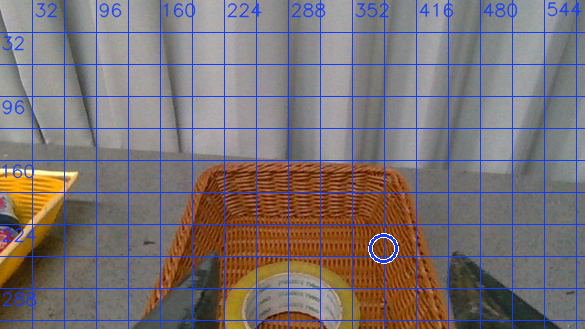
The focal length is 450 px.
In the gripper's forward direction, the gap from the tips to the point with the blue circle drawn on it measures 0.30 metres.
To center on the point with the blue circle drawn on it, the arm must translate right.
